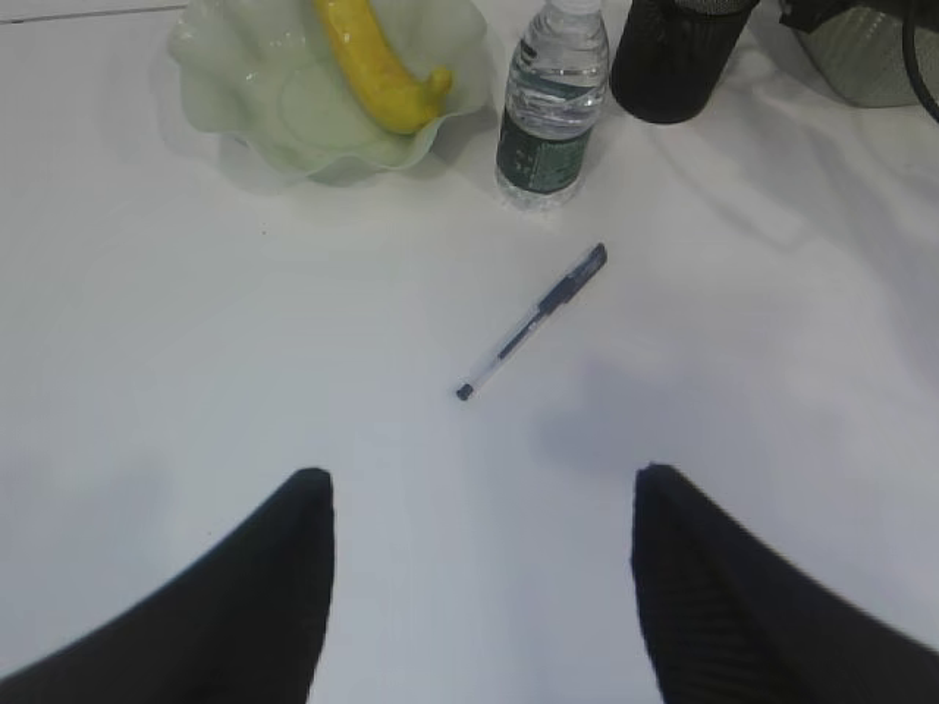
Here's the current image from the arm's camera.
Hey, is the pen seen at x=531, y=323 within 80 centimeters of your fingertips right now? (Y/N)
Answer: Y
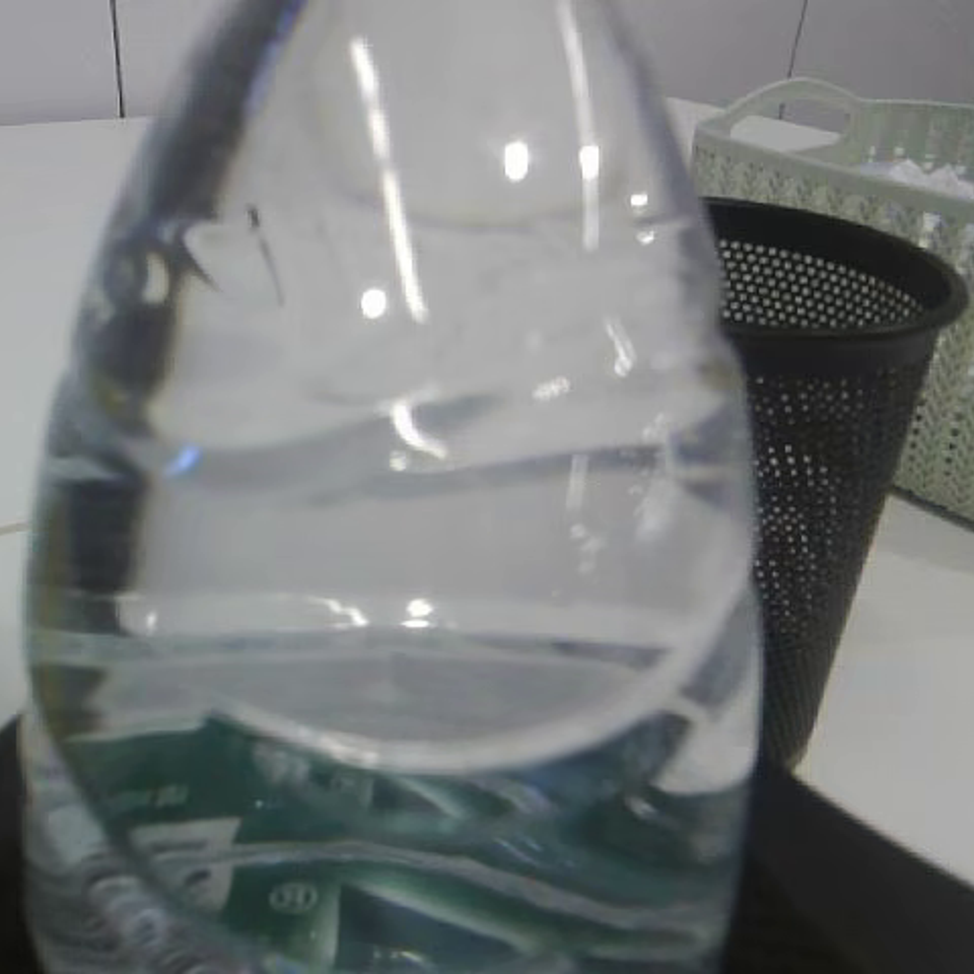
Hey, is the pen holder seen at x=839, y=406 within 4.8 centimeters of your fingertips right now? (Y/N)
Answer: N
